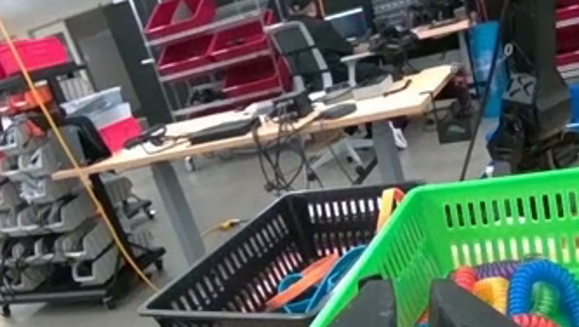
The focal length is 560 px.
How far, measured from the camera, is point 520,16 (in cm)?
60.0

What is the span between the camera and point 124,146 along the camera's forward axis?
9.126 feet

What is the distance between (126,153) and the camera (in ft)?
8.639

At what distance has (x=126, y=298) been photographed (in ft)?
10.075

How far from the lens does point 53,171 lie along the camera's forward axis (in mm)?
2799

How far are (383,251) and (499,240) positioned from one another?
8.2cm

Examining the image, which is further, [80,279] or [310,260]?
[80,279]

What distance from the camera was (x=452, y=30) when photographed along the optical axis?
3599 mm

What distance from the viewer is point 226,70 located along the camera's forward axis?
16.314ft

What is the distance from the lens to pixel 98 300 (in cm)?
313.6

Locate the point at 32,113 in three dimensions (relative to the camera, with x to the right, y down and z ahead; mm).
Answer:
(-1175, -220, 2794)

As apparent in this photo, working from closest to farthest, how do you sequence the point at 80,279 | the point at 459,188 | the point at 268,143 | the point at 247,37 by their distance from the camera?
the point at 459,188, the point at 268,143, the point at 80,279, the point at 247,37

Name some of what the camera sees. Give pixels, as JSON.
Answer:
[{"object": "green mesh tray", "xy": [498, 242]}, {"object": "black mesh tray", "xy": [239, 301]}]

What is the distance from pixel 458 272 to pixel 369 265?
0.047 metres

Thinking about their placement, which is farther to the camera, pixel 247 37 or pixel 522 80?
pixel 247 37

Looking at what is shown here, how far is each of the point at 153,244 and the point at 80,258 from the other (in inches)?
23.03

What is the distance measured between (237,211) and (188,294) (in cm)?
347.4

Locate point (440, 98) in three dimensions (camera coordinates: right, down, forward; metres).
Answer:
(0.643, -0.275, 2.355)
